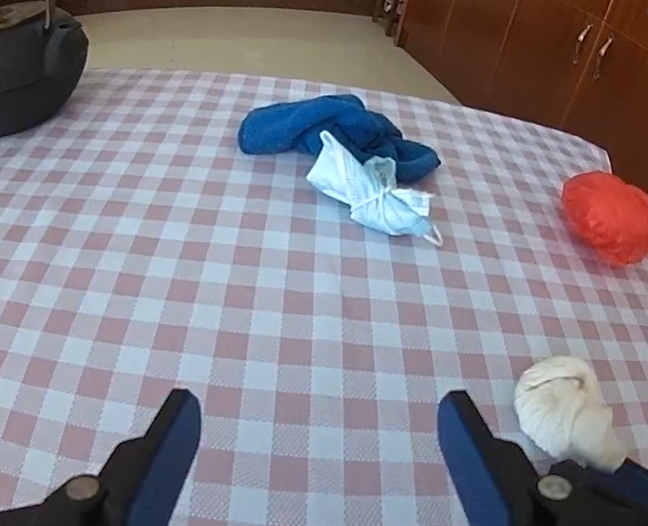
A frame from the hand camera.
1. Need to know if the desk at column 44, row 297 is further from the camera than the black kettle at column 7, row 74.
No
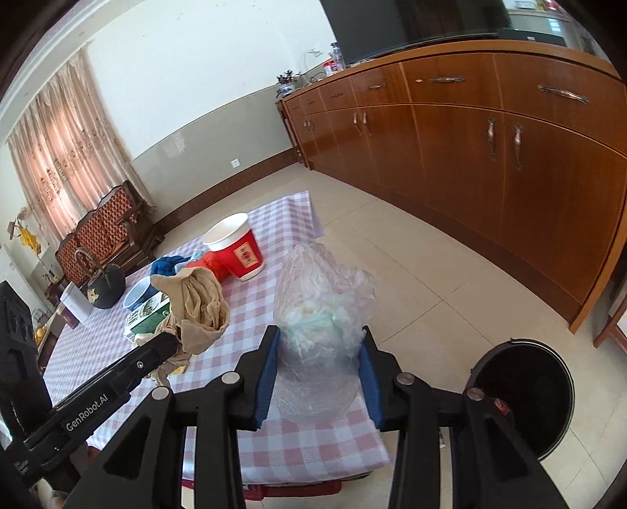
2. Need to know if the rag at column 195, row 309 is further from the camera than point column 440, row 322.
No
